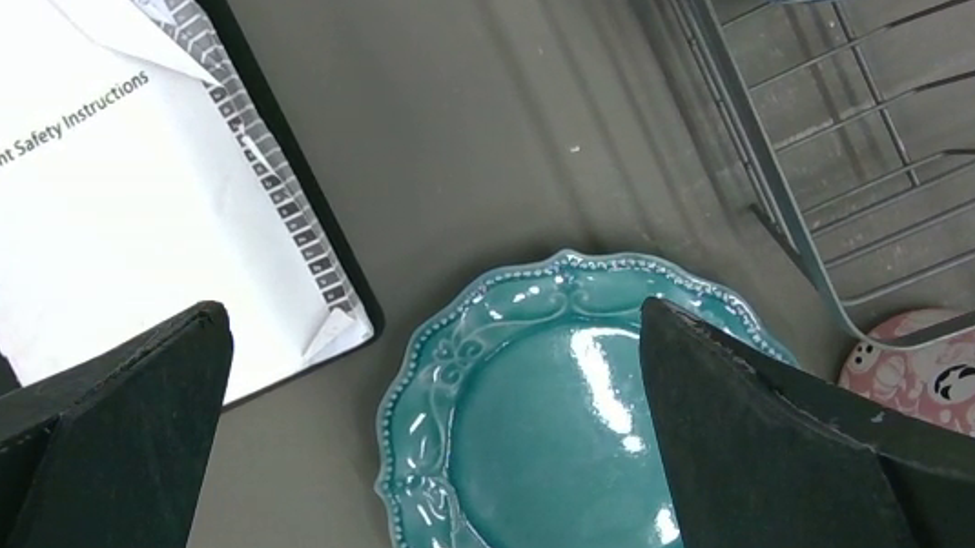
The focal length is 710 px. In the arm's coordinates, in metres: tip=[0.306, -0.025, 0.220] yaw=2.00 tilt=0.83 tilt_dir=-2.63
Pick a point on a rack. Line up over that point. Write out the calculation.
Rack: at (857, 108)
Spot straight below the gripper: (473, 246)
Error right in the image ≈ 0.180 m
Error up in the image ≈ 0.064 m
Image right, in the arm's axes = (cos(yaw), sin(yaw)) = (cos(2.00), sin(2.00)) = (-0.416, 0.909)
Image up, in the arm's axes = (-sin(yaw), cos(yaw)) = (-0.909, -0.416)
Move = error right × image right + error up × image up = 0.180 × (-0.416, 0.909) + 0.064 × (-0.909, -0.416) = (-0.133, 0.137) m
Goal = tip + move = (0.306, -0.025) + (-0.133, 0.137) = (0.173, 0.112) m
Length of the move = √((-0.133)² + 0.137²) = 0.191 m
Already lined up (within 0.02 m)? 0.191 ≥ 0.02, so no
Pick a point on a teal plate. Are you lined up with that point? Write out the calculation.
Teal plate: at (523, 490)
Spot straight below the gripper: (473, 246)
Error right in the image ≈ 0.024 m
Error up in the image ≈ -0.121 m
Image right, in the arm's axes = (cos(yaw), sin(yaw)) = (cos(2.00), sin(2.00)) = (-0.416, 0.909)
Image up, in the arm's axes = (-sin(yaw), cos(yaw)) = (-0.909, -0.416)
Move = error right × image right + error up × image up = 0.024 × (-0.416, 0.909) + (-0.121) × (-0.909, -0.416) = (0.100, 0.072) m
Goal = tip + move = (0.306, -0.025) + (0.100, 0.072) = (0.406, 0.047) m
Length of the move = √(0.100² + 0.072²) = 0.123 m
Lined up (within 0.02 m)? 0.123 ≥ 0.02, so no
